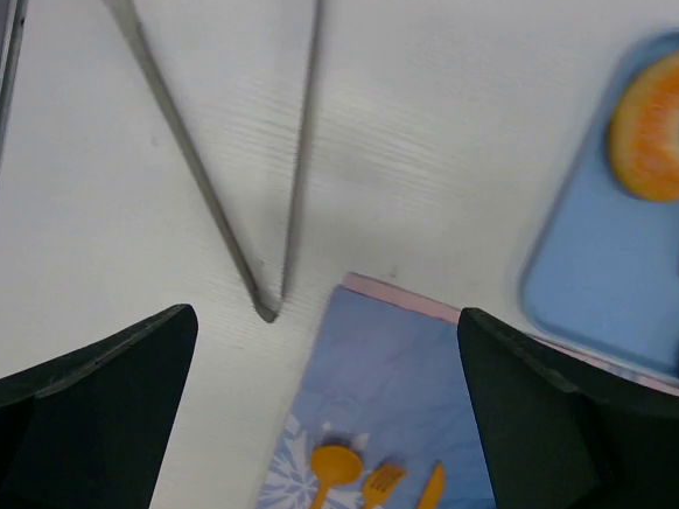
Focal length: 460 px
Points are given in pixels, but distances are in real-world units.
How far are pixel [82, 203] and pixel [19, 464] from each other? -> 29.0cm
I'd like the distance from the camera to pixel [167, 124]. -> 30.9cm
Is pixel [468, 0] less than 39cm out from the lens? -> Yes
